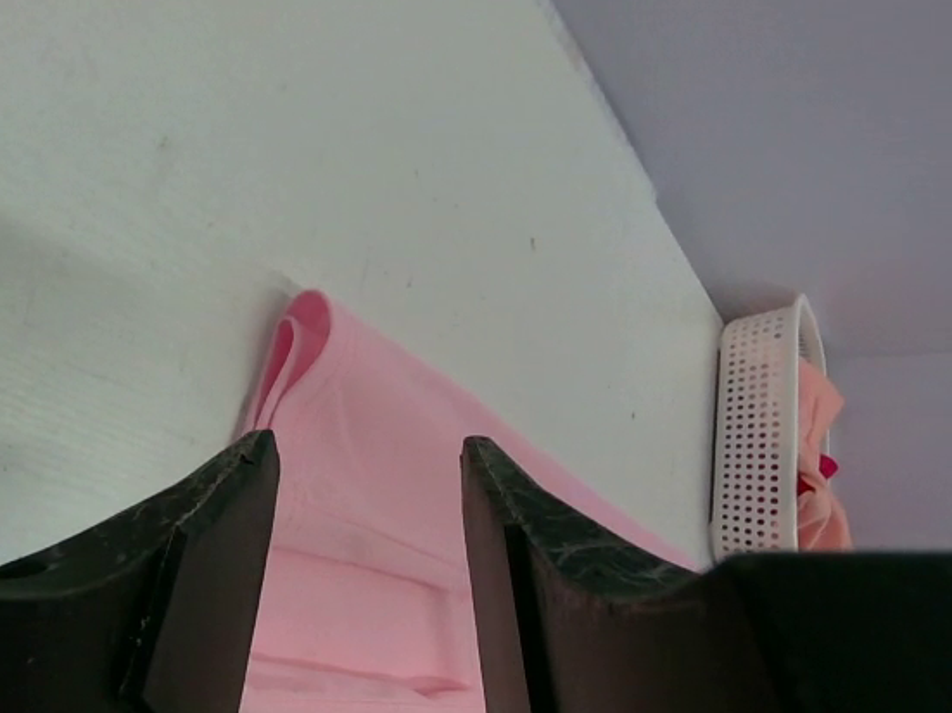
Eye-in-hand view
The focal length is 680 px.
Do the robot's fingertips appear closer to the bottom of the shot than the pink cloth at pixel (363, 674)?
No.

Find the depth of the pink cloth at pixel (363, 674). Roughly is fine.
Around 30 cm.

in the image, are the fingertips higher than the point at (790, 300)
No.

